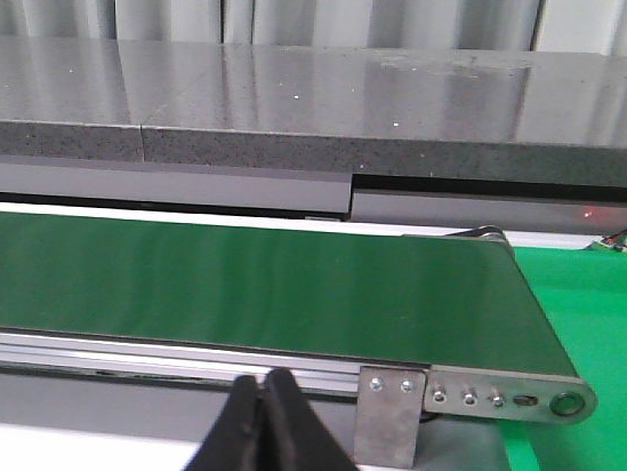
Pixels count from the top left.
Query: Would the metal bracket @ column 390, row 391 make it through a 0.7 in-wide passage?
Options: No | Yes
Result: No
